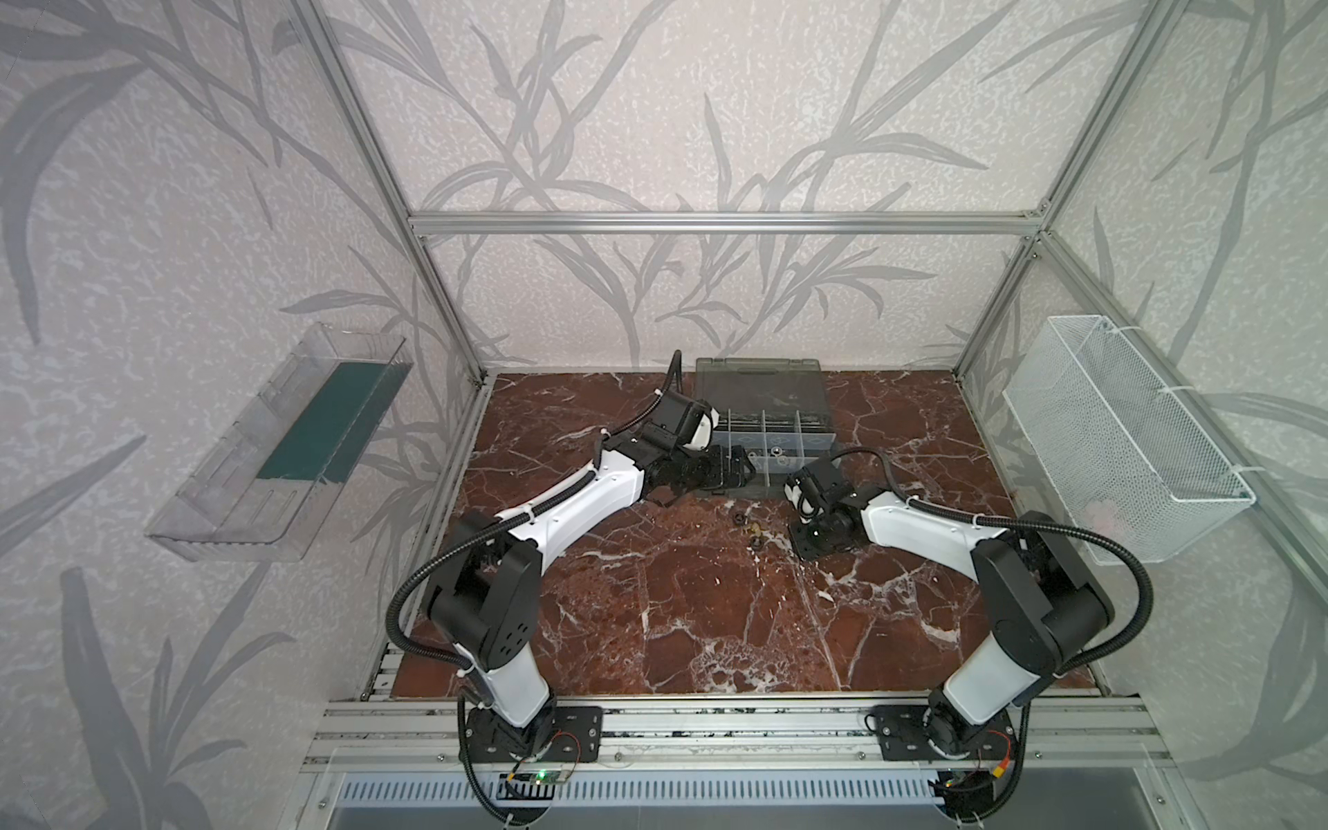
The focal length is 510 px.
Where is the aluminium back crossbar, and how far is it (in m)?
(742, 223), 0.990 m
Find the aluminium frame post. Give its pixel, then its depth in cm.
(994, 309), 111.4 cm
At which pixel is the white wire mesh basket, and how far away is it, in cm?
(1154, 495), 61.4 cm
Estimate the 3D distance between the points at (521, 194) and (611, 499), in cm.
66.3
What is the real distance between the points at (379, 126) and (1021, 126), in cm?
107.8
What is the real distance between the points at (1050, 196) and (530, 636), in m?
1.106
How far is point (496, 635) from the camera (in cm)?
45.5
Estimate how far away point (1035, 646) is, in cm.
46.5
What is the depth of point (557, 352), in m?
1.240
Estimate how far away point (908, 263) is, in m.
1.067
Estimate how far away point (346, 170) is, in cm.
82.7
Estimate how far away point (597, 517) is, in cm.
57.6
